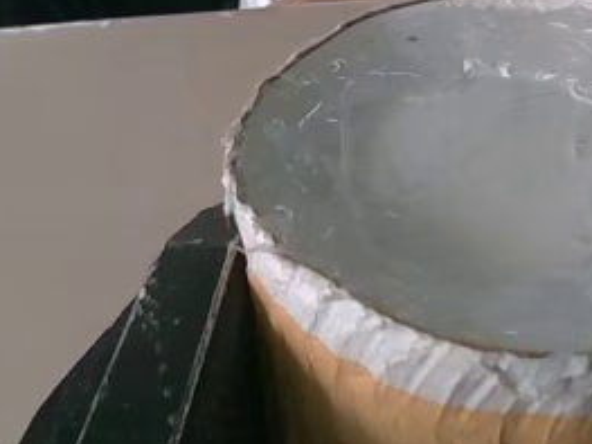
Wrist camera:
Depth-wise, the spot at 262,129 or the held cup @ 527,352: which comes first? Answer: held cup @ 527,352
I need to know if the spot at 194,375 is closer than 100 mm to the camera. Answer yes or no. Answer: Yes.
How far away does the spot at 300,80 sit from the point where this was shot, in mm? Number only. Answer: 90
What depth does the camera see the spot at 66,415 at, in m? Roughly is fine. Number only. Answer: 0.07
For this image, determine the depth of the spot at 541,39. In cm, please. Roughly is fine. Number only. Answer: 9
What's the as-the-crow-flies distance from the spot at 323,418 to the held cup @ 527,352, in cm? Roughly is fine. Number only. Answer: 2
